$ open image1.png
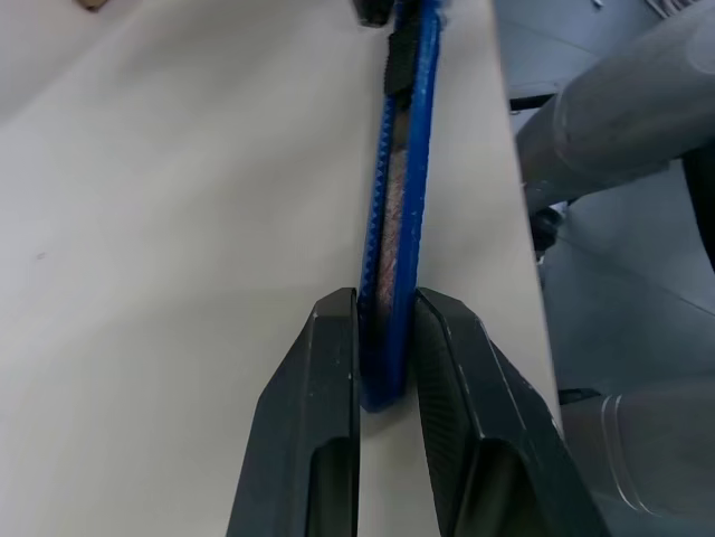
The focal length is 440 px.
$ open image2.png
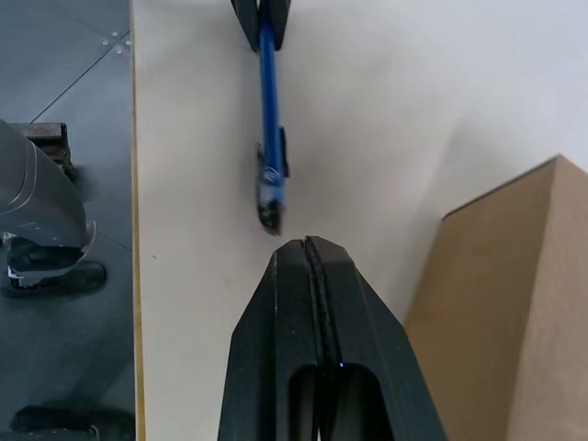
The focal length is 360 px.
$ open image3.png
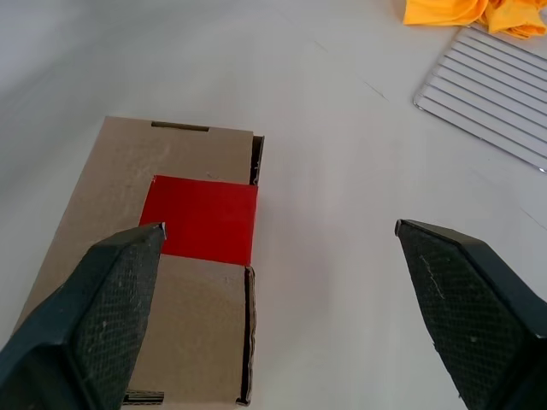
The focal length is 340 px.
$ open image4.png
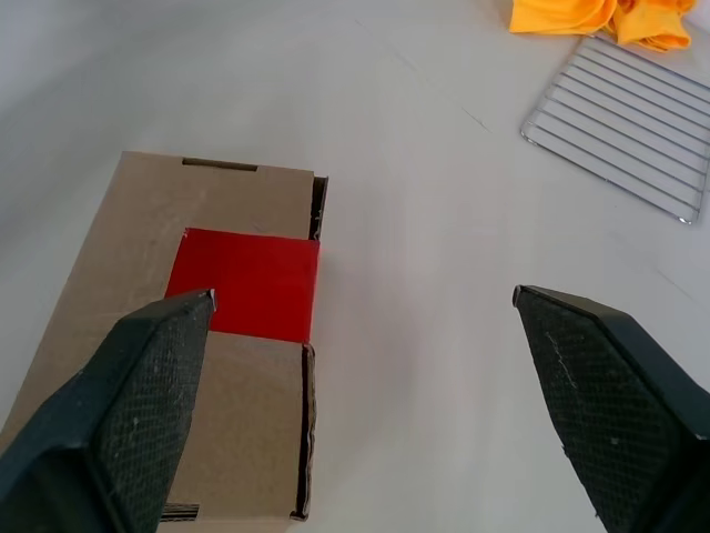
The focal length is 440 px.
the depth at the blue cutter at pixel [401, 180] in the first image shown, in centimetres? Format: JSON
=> {"answer_cm": 10.1}
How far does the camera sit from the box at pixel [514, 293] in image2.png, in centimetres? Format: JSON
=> {"answer_cm": 10.2}
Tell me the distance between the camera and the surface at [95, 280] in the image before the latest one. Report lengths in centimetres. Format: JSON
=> {"answer_cm": 6.4}
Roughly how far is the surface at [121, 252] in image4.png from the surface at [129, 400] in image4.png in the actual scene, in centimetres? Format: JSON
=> {"answer_cm": 12.1}
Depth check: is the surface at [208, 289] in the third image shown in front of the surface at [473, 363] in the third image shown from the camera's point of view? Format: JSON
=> {"answer": false}
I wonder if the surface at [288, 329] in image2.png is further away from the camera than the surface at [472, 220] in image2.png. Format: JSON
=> {"answer": false}
